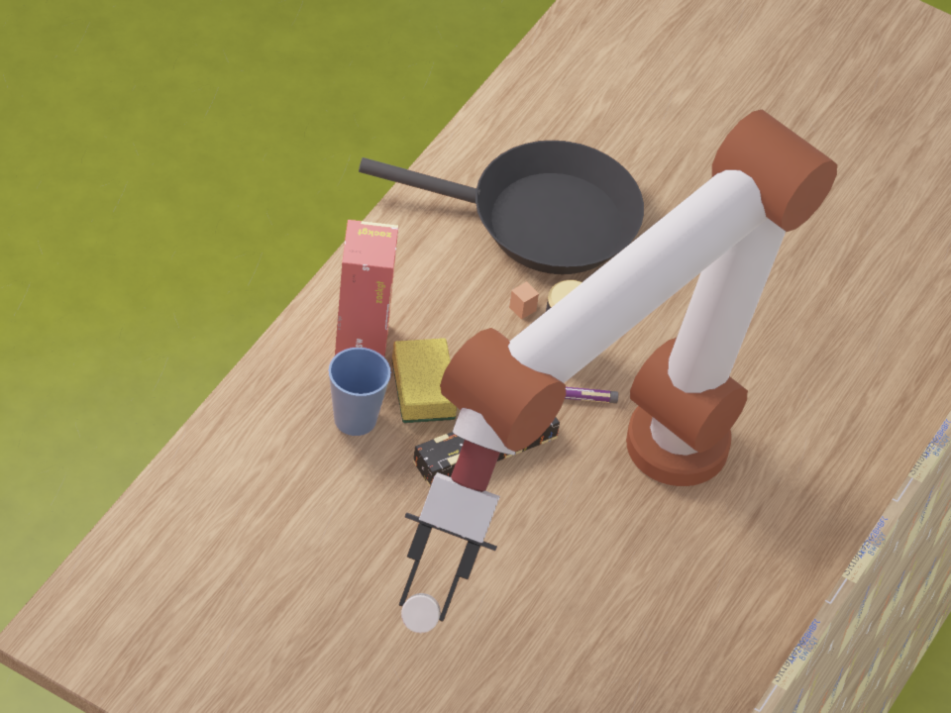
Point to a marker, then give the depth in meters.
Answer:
[591, 395], 4.116 meters

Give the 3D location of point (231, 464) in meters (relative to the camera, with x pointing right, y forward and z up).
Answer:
(-0.322, 4.008, -0.143)

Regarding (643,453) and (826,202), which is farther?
(826,202)

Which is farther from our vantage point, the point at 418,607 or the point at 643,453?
the point at 643,453

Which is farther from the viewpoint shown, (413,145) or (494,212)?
(413,145)

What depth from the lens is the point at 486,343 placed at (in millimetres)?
3713

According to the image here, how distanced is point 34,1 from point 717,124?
172.3 cm

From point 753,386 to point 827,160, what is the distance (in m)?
0.543

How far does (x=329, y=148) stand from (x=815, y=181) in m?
1.936

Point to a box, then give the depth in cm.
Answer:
(366, 286), 400.6 cm

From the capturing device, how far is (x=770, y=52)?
4.582 m

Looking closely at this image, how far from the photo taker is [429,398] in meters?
4.055

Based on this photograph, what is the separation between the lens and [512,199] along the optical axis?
4344mm

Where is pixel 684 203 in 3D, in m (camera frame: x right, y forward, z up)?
(0.256, 3.736, 0.188)

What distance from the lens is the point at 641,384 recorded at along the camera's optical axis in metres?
3.982

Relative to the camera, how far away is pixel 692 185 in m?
4.396

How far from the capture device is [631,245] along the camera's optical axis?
12.260 feet

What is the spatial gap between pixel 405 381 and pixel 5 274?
1.408 m

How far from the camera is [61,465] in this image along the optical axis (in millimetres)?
5019
